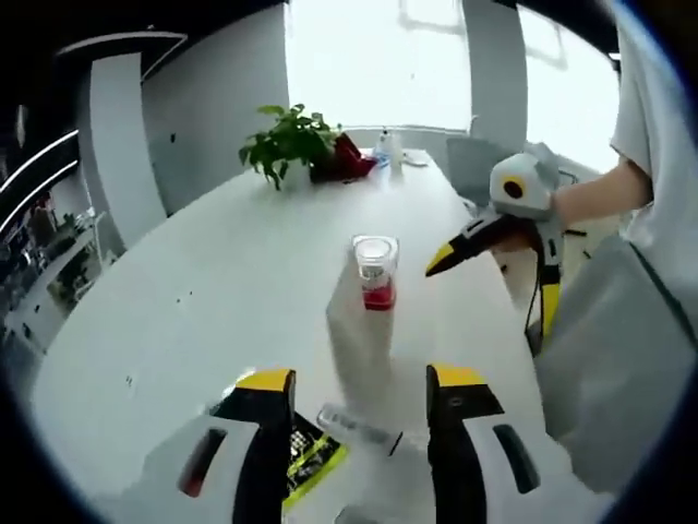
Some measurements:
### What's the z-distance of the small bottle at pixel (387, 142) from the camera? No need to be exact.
Approx. 128 centimetres.

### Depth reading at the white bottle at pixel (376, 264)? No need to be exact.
Approx. 17 centimetres.

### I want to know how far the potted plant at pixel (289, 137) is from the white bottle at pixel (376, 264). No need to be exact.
Approx. 73 centimetres.

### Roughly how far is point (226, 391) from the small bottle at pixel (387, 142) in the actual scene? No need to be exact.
Approx. 143 centimetres.

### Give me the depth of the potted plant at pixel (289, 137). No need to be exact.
Approx. 70 centimetres.

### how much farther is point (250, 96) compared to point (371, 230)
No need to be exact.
Approx. 126 centimetres.

